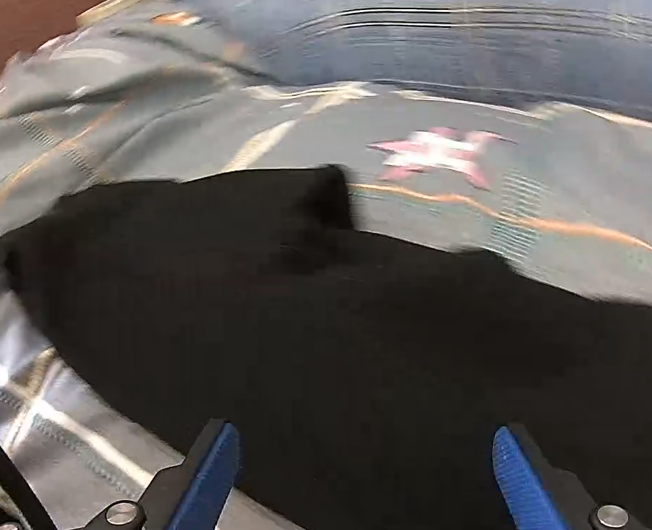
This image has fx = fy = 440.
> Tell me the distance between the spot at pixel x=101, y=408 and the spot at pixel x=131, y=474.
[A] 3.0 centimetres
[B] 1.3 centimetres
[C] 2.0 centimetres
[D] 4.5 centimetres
[D] 4.5 centimetres
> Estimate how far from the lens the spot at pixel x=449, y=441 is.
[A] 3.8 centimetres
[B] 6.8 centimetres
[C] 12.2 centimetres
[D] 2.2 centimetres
[C] 12.2 centimetres
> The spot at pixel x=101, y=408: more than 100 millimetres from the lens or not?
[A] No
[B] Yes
[B] Yes
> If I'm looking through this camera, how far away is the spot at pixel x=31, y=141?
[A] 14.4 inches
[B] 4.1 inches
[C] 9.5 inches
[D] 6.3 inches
[A] 14.4 inches
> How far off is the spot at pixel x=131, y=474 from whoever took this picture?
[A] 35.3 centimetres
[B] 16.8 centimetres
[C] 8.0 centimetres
[B] 16.8 centimetres
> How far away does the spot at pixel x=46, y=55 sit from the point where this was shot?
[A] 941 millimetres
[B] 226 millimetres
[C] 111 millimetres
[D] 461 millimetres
[D] 461 millimetres
